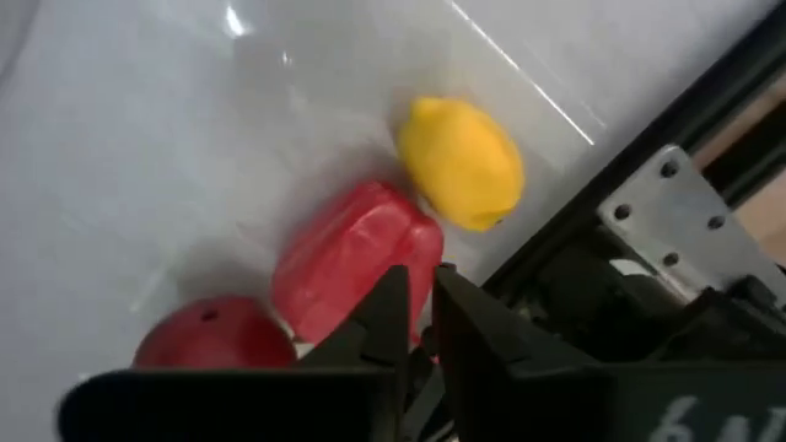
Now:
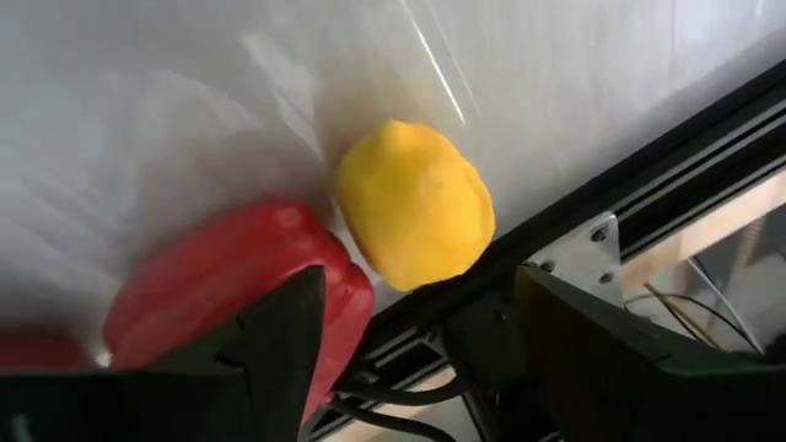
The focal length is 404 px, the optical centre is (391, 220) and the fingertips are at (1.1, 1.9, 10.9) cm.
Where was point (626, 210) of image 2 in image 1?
[697, 144]
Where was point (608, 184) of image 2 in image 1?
[664, 122]
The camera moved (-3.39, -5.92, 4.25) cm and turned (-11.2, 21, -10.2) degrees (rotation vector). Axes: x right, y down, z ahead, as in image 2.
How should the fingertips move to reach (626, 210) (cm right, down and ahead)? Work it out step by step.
Match in image 1: (697, 144)
Lens distortion: small
Corrected for the turn = (697, 144) rotated by (11.2, -21, 10.2) degrees = (529, 116)
Disparity in x = 529 - 626 = -97 px
Pixels from centre = 529 - 391 = 138 px
Depth = (focal length * move right - pixels from centre * move ahead) / disparity = (404 * (-3.39) - 138 * 4.25) / (-97) = (-1369.56 - 586.5) / (-97) = -1956.06 / (-97) = 20.2 cm
Right of the camera ≈ 11.9 cm
Down from the camera ≈ -0.5 cm
From the fingertips = (right, down, depth) - fingertips = (11.9, -0.5, 20.2) - (1.1, 1.9, 10.9) = (10.8, -2.4, 9.3) cm
Between the fingers? no
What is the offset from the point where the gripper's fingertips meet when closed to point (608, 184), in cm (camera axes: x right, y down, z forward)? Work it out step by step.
Match in image 1: (664, 122)
Lens distortion: small
Corrected for the turn = (664, 122) rotated by (11.2, -21, 10.2) degrees = (511, 90)
Disparity in x = 511 - 608 = -97 px
Pixels from centre = 511 - 391 = 120 px
Depth = (focal length * move right - pixels from centre * move ahead) / disparity = (404 * (-3.39) - 120 * 4.25) / (-97) = (-1369.56 - 510) / (-97) = -1879.56 / (-97) = 19.4 cm
Right of the camera = (x - centre x) * depth / focal length = (608 - 391) * 19.4 / 404 = 10.4 cm
Down from the camera = (y - centre y) * depth / focal length = (184 - 220) * 19.4 / 404 = -1.7 cm
From the fingertips = (right, down, depth) - fingertips = (10.4, -1.7, 19.4) - (1.1, 1.9, 10.9) = (9.3, -3.6, 8.5) cm
Between the fingers? no
